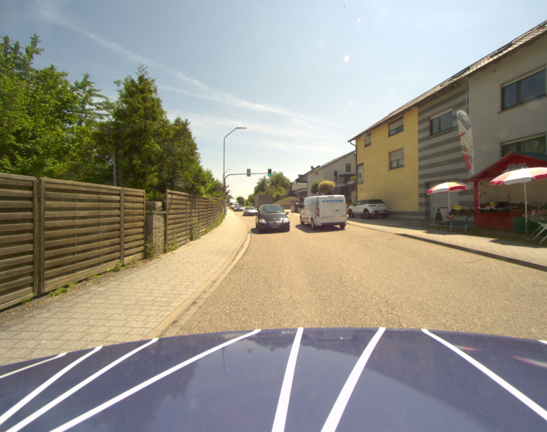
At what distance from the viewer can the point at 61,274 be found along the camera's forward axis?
4584 millimetres

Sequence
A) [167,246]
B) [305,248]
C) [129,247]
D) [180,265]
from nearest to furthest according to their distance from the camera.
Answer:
[129,247]
[180,265]
[167,246]
[305,248]

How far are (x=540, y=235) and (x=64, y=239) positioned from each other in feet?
41.4

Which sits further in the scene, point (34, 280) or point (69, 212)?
point (69, 212)

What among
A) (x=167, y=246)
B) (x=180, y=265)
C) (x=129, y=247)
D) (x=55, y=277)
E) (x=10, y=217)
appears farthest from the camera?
(x=167, y=246)

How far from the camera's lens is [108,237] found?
5648 mm

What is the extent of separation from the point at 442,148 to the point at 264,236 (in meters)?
11.8

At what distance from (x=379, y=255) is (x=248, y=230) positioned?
33.9 feet

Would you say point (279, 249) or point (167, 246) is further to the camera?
point (279, 249)

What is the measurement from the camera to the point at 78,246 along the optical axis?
4910mm

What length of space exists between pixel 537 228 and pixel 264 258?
9194mm

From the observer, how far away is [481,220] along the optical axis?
31.0 ft

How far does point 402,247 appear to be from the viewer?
799 centimetres

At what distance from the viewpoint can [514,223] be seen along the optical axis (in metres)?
7.69

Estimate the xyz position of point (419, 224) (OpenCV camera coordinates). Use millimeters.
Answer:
(8634, 507, 13261)

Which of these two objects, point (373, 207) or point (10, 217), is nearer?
point (10, 217)

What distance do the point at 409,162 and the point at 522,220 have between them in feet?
29.6

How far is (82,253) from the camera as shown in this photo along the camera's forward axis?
5.03m

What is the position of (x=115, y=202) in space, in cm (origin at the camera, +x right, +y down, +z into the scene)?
(-346, -31, 585)

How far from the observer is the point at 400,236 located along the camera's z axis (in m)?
10.2

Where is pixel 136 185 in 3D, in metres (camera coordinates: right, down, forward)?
(-3.72, -0.86, 7.16)

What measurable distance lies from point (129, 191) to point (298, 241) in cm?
651

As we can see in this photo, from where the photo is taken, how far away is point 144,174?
23.7ft
